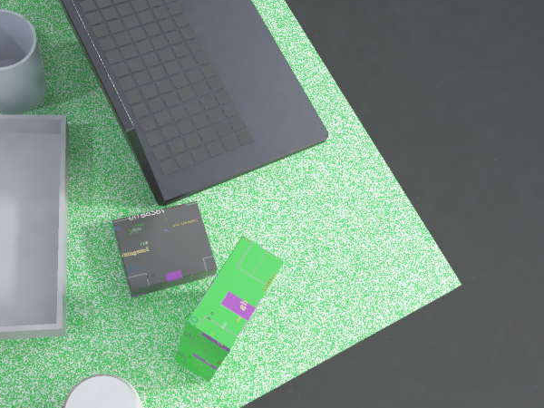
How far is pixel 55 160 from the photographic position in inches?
29.17

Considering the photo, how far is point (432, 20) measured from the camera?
1908 mm

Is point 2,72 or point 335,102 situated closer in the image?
point 2,72

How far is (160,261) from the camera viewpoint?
69.4 cm

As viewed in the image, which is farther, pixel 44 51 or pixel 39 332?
pixel 44 51

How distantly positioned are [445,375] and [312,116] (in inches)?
36.57

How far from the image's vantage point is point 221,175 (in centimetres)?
76.0

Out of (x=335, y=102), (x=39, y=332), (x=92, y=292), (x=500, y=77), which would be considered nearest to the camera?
(x=39, y=332)

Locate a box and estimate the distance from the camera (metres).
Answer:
(164, 248), 0.700 metres

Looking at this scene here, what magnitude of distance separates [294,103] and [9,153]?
32.4cm

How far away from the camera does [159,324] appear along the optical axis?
697 mm

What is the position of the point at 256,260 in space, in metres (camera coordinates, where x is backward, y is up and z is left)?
(-0.557, -0.046, 0.013)

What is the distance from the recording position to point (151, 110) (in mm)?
774

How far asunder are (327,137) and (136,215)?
0.803 feet

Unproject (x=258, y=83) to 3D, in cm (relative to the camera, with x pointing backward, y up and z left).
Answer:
(-81.4, 14.3, 1.6)

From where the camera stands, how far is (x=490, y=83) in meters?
1.860

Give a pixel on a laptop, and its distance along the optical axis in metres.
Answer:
[191, 82], 0.797 metres

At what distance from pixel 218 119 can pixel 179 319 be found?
233 mm

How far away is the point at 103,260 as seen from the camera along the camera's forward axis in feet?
2.336
